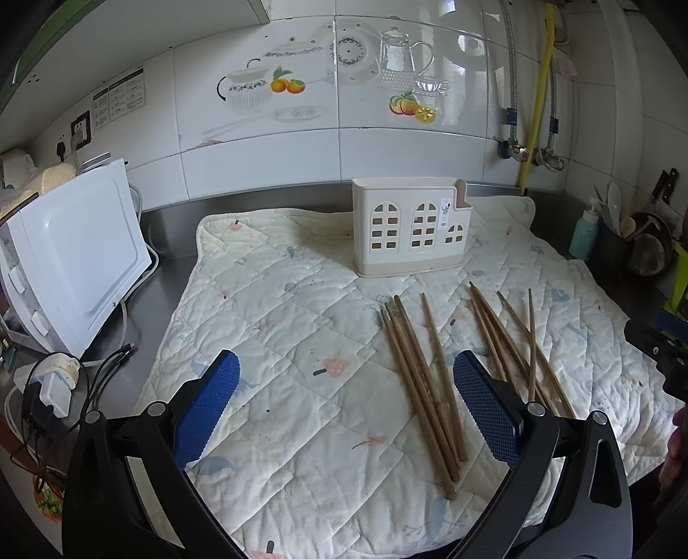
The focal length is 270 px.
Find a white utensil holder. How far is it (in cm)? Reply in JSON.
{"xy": [412, 224], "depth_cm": 37.7}
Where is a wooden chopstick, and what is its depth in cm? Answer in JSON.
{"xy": [445, 375], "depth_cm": 25.2}
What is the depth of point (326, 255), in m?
0.479
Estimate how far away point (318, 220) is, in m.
0.509
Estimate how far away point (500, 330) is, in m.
0.292
